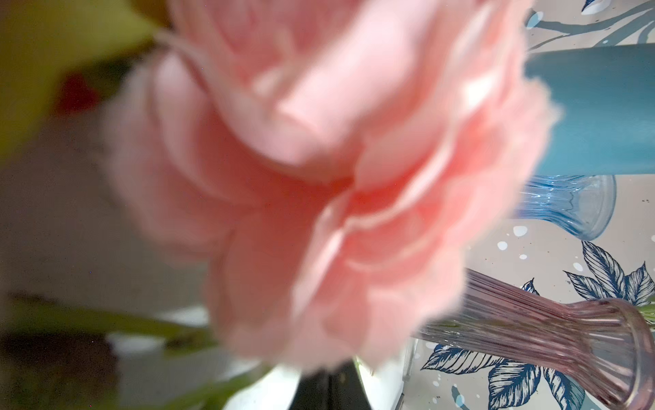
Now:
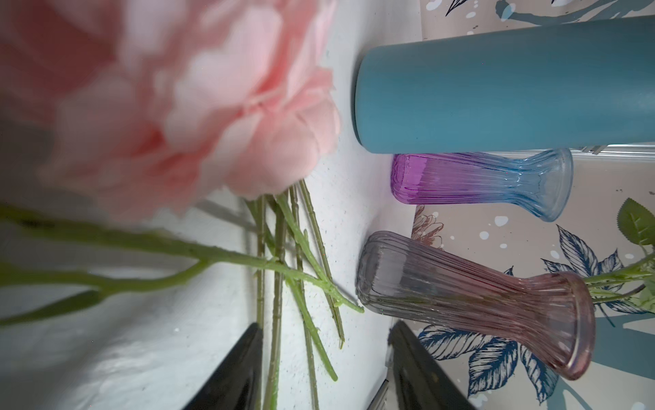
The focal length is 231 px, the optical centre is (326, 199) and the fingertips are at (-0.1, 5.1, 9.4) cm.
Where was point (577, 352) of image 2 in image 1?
[637, 389]
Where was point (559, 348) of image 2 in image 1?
[615, 384]
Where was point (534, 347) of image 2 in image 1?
[585, 381]
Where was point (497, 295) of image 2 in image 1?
[539, 321]
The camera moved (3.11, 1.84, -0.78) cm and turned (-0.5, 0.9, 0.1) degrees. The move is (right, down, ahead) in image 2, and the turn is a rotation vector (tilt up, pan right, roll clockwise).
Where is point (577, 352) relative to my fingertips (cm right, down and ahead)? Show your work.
In image 1: (637, 389)
Lens distortion: small
Corrected for the turn = (637, 389) rotated by (0.5, -0.9, -0.1) degrees = (625, 381)
Parallax in x = 625 - 577 = 48 px
Pixels from centre = 625 - 326 = 299 px
Depth = (focal length * move right - pixels from centre * move ahead) / parallax = (231 * 3.11 - 299 * (-0.78)) / 48 = (718.41 - (-233.22)) / 48 = 951.63 / 48 = 19.8 cm
Right of the camera: about 21.7 cm
Down from the camera: about 12.2 cm
From the fingertips = (right, down, depth) - fingertips = (21.7, 12.2, 19.8) - (-0.1, 5.1, 9.4) = (21.8, 7.1, 10.4) cm
Between the fingers? no
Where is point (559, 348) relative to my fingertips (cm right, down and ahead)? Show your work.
In image 1: (615, 384)
Lens distortion: small
Corrected for the turn = (615, 384) rotated by (0.5, -0.9, -0.1) degrees = (604, 377)
Parallax in x = 604 - 559 = 45 px
Pixels from centre = 604 - 326 = 278 px
Depth = (focal length * move right - pixels from centre * move ahead) / parallax = (231 * 3.11 - 278 * (-0.78)) / 45 = (718.41 - (-216.84)) / 45 = 935.25 / 45 = 20.8 cm
Right of the camera: about 21.2 cm
Down from the camera: about 12.6 cm
From the fingertips = (right, down, depth) - fingertips = (21.2, 12.6, 20.8) - (-0.1, 5.1, 9.4) = (21.3, 7.5, 11.4) cm
Between the fingers? no
